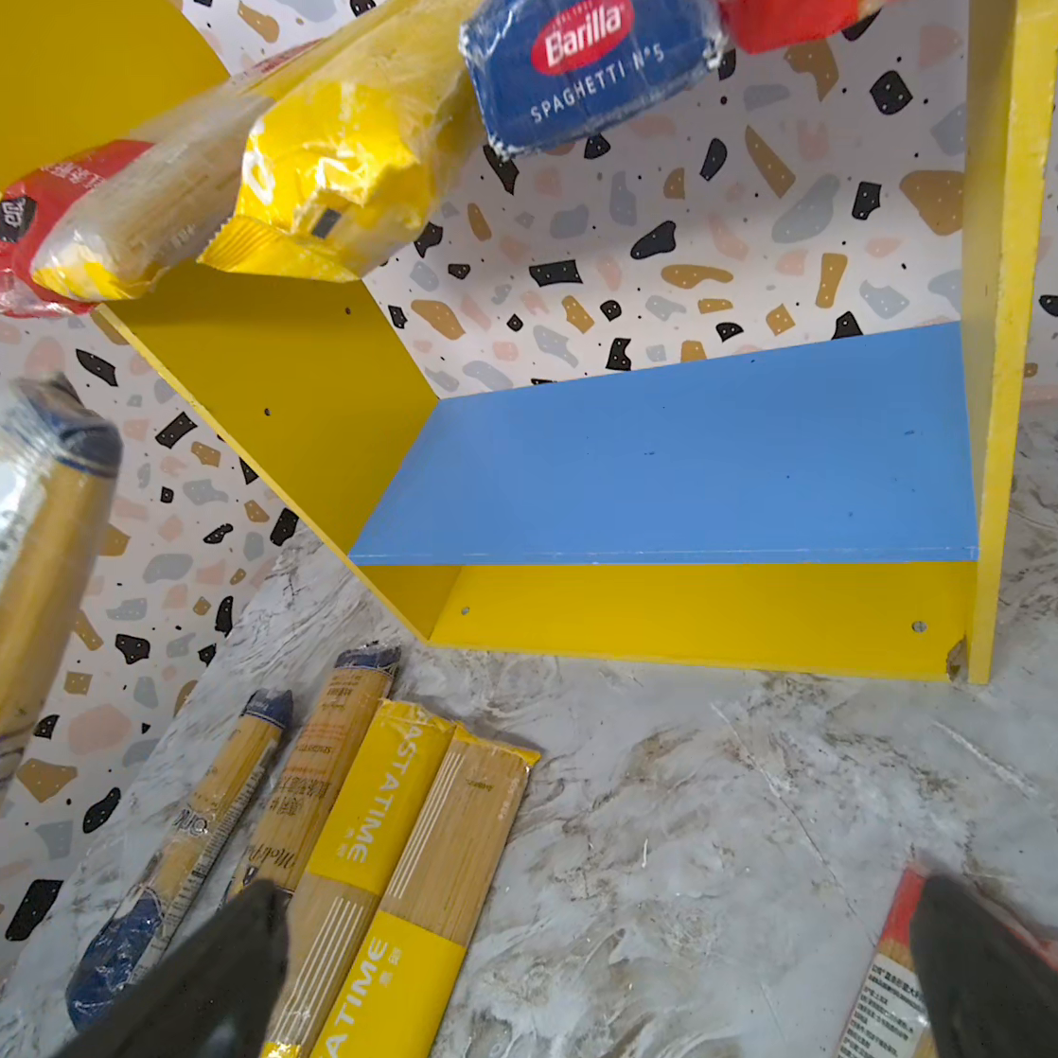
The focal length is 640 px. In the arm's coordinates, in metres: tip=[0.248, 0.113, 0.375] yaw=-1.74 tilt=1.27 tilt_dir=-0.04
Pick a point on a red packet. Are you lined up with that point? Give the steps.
Red packet: at (885, 1027)
Going straight down, the gripper lands: below the image
Offset right in the image ≈ 0.034 m
Offset up in the image ≈ 0.035 m
Image right, in the arm's axes = (cos(yaw), sin(yaw)) = (cos(-1.74), sin(-1.74)) = (-0.168, -0.986)
Image up, in the arm's axes = (-sin(yaw), cos(yaw)) = (0.986, -0.168)
Move = offset right × image right + offset up × image up = 0.034 × (-0.168, -0.986) + 0.035 × (0.986, -0.168) = (0.029, -0.039) m
New position = tip + move = (0.248, 0.113) + (0.029, -0.039) = (0.277, 0.074) m
Distance to move = √(0.029² + (-0.039)²) = 0.049 m
Lined up (within 0.02 m)? 0.049 ≥ 0.02, so no
